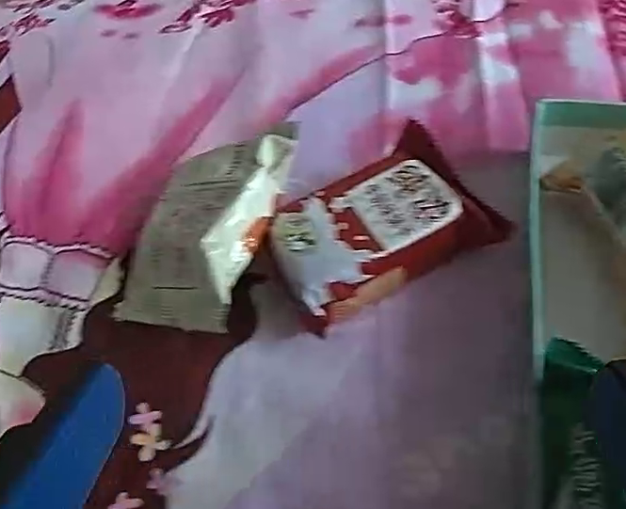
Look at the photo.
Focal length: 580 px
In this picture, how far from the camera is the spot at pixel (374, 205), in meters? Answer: It's about 0.204 meters away.
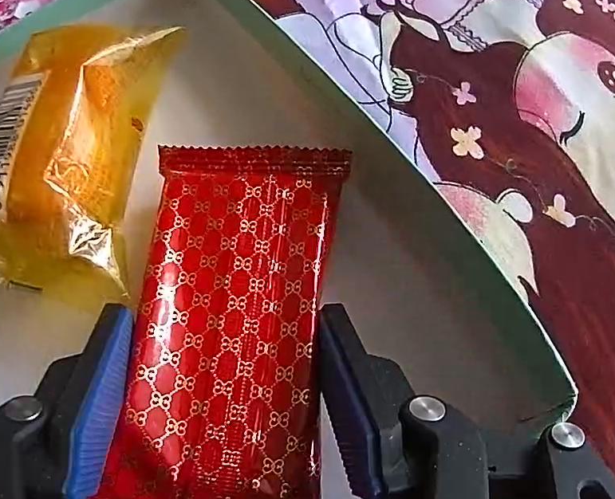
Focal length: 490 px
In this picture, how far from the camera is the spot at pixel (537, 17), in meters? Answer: It's about 0.183 meters away.
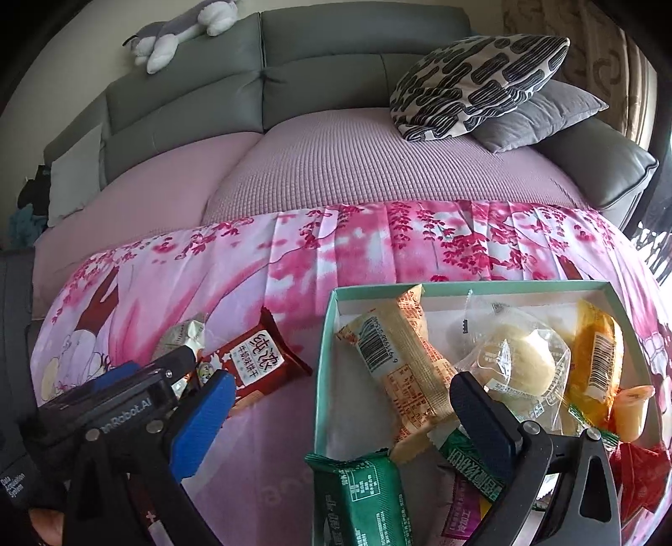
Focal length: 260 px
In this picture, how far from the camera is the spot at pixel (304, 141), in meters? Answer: It's about 0.429 meters away.
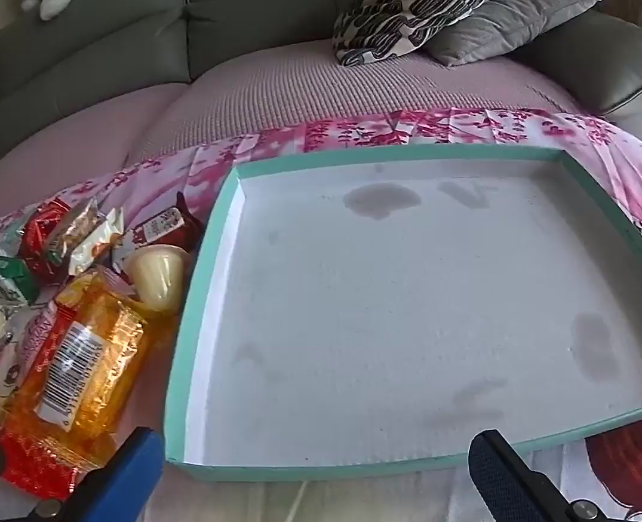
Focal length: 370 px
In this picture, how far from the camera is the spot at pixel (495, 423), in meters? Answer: It's about 0.144 meters away.
